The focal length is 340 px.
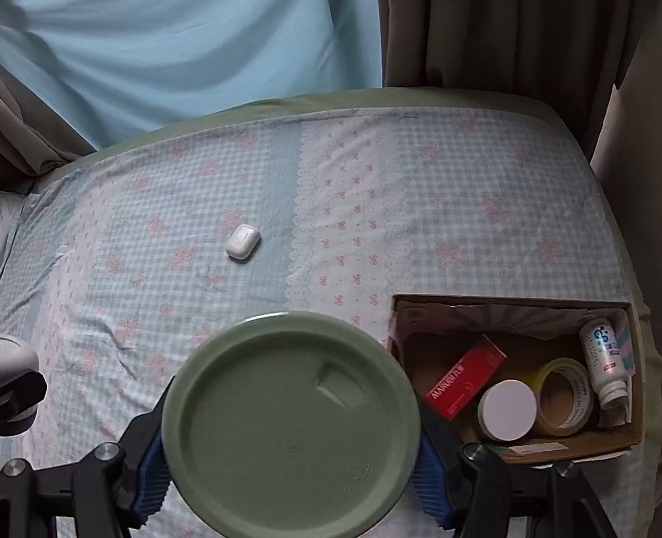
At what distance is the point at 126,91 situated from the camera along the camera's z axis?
857mm

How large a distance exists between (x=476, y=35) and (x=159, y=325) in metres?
0.851

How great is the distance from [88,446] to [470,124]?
0.900 metres

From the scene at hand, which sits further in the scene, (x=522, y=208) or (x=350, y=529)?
(x=522, y=208)

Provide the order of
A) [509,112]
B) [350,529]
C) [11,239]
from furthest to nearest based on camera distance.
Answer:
[11,239], [509,112], [350,529]

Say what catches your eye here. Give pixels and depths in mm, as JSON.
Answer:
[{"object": "blue checked sheet", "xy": [177, 261], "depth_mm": 546}, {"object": "green-lidded jar", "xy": [291, 439], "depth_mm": 77}, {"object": "cardboard box", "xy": [509, 305], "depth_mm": 332}]

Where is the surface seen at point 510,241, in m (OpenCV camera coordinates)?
(0.271, -0.045, 0.462)

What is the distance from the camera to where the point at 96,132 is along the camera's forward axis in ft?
3.238

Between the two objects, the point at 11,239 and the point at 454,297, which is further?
the point at 11,239

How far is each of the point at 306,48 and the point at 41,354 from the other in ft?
3.272

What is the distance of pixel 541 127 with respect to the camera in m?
0.558

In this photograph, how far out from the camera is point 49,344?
508 millimetres

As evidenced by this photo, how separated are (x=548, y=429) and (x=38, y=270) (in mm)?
1046

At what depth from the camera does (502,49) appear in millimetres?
576

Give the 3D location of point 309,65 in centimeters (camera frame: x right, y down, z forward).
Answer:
(-4.3, -58.2, 84.9)

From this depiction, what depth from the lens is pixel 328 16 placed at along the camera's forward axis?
0.713 m

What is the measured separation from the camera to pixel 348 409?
8.0cm

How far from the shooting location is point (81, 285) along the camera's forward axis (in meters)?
0.565
